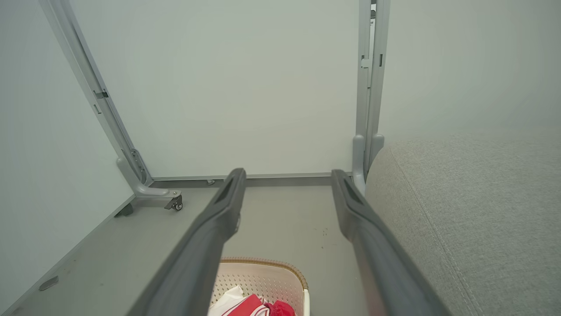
the surface at [374, 90] farther than the surface at [326, 264] by: 4in
the surface at [371, 48] vs the surface at [439, 281] farther: the surface at [371, 48]
distance camera to the surface at [445, 113]: 27in
camera range to the surface at [204, 164]: 37in
the surface at [439, 281] / the surface at [371, 48] distance: 25in
the surface at [270, 192] distance from viewpoint: 37in
